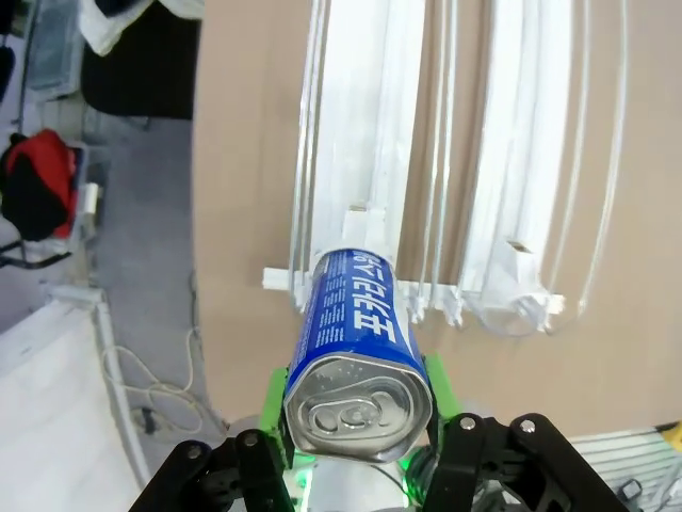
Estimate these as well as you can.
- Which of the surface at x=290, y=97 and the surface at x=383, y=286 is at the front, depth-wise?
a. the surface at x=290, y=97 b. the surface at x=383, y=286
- b
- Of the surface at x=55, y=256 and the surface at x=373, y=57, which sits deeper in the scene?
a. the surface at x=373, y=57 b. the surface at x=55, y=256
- b
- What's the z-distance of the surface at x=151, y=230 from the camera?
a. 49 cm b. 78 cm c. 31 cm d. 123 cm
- d
